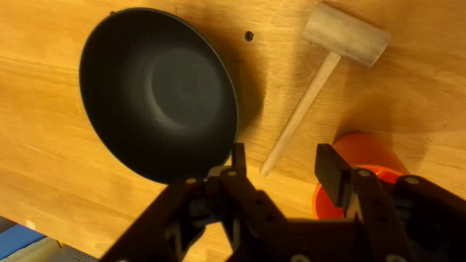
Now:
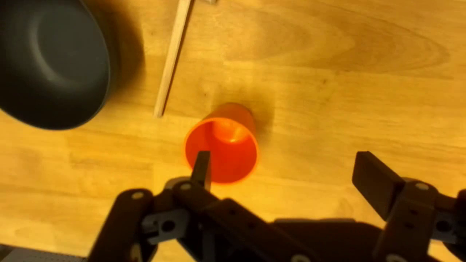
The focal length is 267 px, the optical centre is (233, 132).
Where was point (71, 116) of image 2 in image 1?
[178, 166]
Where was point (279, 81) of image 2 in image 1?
[431, 161]
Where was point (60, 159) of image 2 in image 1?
[151, 192]
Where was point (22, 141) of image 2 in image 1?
[117, 169]
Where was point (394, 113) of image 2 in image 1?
out of view
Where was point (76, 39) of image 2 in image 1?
[191, 82]
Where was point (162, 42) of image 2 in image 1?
[288, 98]
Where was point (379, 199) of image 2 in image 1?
on the gripper
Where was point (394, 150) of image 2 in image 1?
out of view
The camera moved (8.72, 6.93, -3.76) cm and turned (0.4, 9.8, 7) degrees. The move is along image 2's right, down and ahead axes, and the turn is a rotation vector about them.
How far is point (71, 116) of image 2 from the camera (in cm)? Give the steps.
In image 1: (178, 166)
Lens distortion: small
Without the rotation = (178, 166) rotated by (-0.4, -9.8, -7) degrees = (133, 179)
Disparity in y = 179 − 116 = 63 px
Pixels from centre = 179 − 132 = 47 px
Depth = (focal length × move down − pixels from centre × move ahead) / disparity = (267 × 6.93 − 47 × (-3.76)) / 63 = (1850.31 − (-176.72)) / 63 = 2027.03 / 63 = 32.2 cm
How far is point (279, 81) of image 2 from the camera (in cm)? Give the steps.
In image 1: (431, 161)
Lens distortion: small
Without the rotation = (431, 161) rotated by (-0.4, -9.8, -7) degrees = (370, 141)
Disparity in x = 370 − 279 = 91 px
Pixels from centre = 370 − 233 = 137 px
Depth = (focal length × move right − pixels from centre × move ahead) / disparity = (267 × 8.72 − 137 × (-3.76)) / 91 = (2328.24 − (-515.12)) / 91 = 2843.36 / 91 = 31.2 cm
